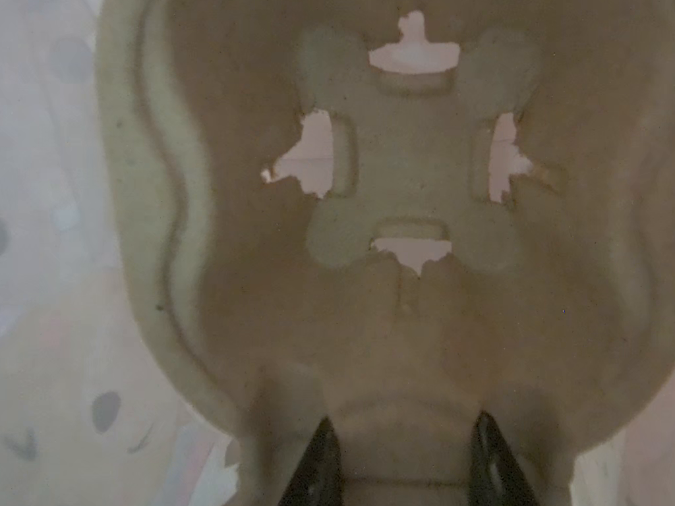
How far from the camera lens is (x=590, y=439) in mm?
83

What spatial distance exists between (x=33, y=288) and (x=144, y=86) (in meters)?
0.170

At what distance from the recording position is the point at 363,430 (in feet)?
0.303

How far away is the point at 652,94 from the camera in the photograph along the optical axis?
0.063 metres

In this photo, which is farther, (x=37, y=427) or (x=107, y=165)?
(x=37, y=427)

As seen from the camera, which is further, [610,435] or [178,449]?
[178,449]

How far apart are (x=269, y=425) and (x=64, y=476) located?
208mm

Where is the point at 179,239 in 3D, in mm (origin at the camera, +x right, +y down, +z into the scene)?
(-29, -3, 89)

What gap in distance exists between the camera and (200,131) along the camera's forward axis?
0.275 ft

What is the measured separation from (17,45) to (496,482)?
19.4cm

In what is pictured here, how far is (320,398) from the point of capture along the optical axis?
0.332 feet

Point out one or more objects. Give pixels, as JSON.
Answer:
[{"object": "cup carrier", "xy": [408, 153]}]

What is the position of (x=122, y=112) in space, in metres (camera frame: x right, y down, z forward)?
(-0.034, -0.022, 0.076)

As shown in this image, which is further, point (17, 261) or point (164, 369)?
point (17, 261)

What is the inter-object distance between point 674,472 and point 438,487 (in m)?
0.156

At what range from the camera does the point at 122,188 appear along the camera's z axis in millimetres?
81

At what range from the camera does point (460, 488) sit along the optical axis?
0.076 meters

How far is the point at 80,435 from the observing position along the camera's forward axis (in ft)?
0.808
